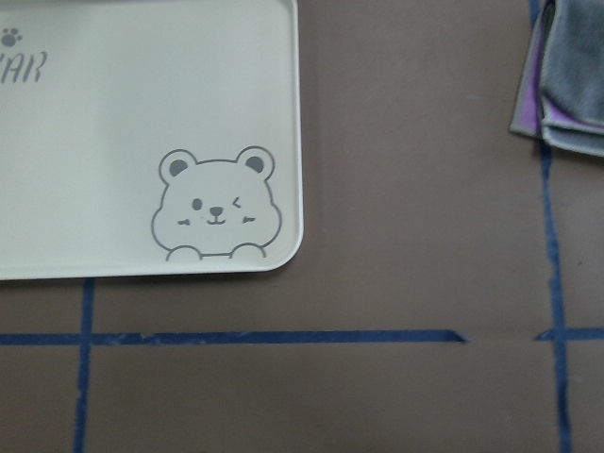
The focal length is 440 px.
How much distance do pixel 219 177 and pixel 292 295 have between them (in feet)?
0.397

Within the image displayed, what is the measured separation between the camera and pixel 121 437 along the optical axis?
35.8cm

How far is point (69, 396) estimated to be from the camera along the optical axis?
364 millimetres

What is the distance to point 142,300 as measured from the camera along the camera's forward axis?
1.224 feet

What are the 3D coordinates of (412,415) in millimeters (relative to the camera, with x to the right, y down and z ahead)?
(89, 154, 352)

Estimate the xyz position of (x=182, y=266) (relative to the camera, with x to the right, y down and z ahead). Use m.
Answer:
(-0.103, 0.035, 0.373)

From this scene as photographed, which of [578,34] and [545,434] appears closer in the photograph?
[545,434]

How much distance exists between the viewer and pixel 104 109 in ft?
1.304

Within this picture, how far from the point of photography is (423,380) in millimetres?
356

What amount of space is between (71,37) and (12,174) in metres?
0.139

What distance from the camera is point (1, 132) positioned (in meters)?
0.398

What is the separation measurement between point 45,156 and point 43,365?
0.602 ft

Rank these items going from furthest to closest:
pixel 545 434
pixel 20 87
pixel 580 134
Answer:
pixel 20 87 > pixel 580 134 > pixel 545 434

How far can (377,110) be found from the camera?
0.389 metres

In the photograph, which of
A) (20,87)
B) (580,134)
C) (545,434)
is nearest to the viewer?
(545,434)

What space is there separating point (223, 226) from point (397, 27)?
241 mm

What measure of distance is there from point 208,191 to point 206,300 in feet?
0.311

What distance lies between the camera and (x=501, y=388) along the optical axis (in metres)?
0.353

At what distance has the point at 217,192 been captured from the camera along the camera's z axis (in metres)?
0.383

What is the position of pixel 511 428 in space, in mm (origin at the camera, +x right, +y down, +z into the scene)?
(166, 163, 348)

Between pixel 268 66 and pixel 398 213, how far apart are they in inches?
6.99

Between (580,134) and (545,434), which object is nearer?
(545,434)

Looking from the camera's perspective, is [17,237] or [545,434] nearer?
[545,434]
